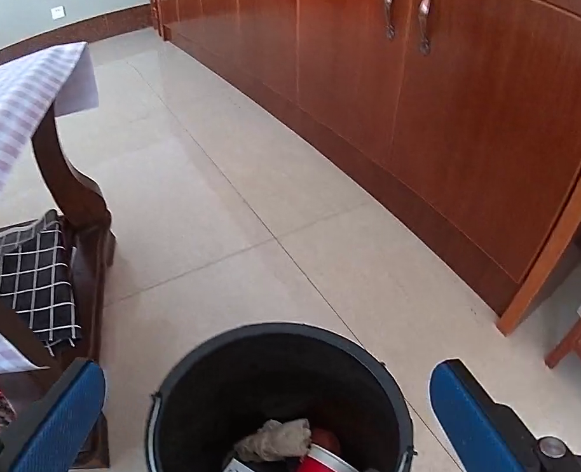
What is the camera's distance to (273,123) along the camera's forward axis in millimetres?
1236

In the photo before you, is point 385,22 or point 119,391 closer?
point 119,391

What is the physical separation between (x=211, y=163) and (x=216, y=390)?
75.5cm

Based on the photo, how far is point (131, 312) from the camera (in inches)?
27.35

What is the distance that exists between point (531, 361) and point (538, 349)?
0.04m

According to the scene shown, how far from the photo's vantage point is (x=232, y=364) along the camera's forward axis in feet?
1.35

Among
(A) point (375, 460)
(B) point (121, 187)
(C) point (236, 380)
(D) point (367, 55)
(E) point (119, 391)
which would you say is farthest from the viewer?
(B) point (121, 187)

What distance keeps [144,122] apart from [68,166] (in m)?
0.70

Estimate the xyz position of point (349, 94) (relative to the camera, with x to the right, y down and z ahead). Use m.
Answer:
(0.140, -0.330, 0.867)

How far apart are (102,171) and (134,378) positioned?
0.69 m

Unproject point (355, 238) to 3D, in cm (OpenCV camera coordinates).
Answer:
(14.2, 0.5, 85.2)

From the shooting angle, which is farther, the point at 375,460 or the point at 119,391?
the point at 119,391

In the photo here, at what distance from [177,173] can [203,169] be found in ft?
0.24

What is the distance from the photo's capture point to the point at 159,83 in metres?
1.54

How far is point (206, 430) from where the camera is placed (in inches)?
17.36

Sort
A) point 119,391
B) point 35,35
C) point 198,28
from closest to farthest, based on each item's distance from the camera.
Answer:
point 119,391 < point 198,28 < point 35,35

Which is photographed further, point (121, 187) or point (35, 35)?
point (35, 35)

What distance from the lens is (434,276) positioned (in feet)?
2.54

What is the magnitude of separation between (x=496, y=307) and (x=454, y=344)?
0.415 ft

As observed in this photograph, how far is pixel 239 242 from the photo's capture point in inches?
33.01

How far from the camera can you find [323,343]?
39.1 centimetres

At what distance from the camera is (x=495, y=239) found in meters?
0.64

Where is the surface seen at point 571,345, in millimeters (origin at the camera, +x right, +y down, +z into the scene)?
(509, 190, 548)
